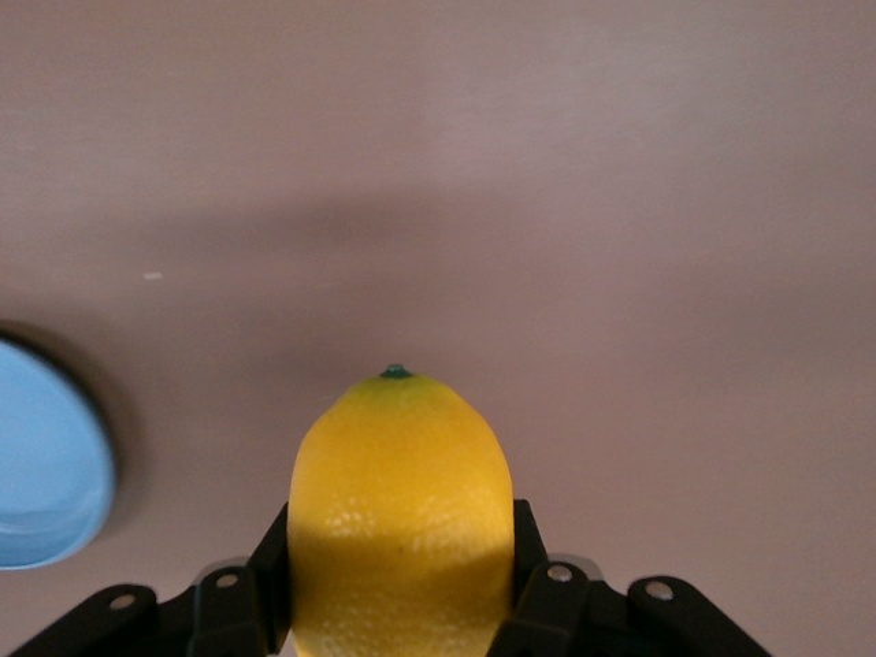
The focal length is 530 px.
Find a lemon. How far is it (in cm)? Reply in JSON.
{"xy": [403, 500], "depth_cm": 11.0}
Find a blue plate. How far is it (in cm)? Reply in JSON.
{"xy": [56, 452], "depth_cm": 39.8}
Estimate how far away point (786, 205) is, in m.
0.325
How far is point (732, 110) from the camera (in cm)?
30.9
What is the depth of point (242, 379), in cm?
38.1
